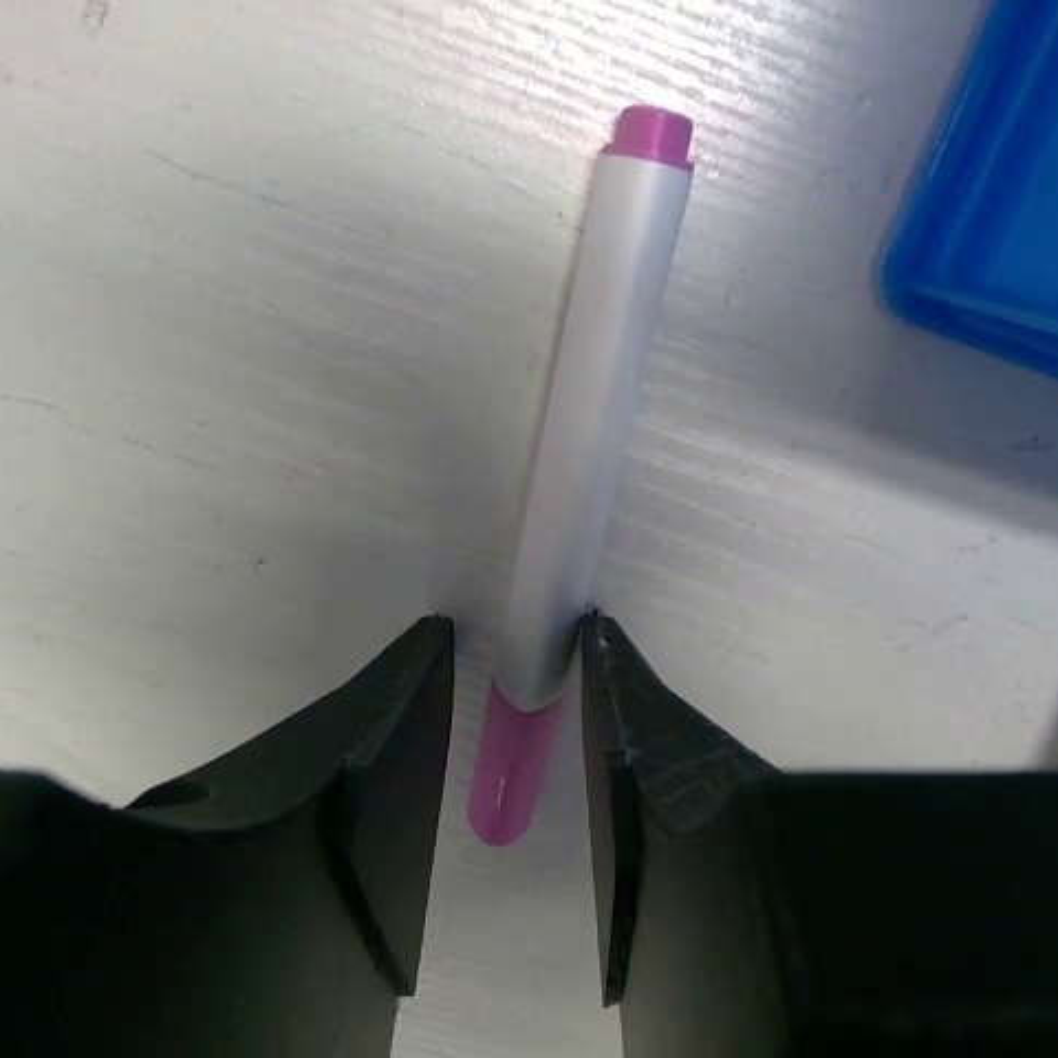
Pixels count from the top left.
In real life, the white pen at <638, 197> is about 5.0 in long.
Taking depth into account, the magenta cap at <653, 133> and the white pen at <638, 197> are 0.3 in apart.
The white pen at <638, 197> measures 0.5 in across.
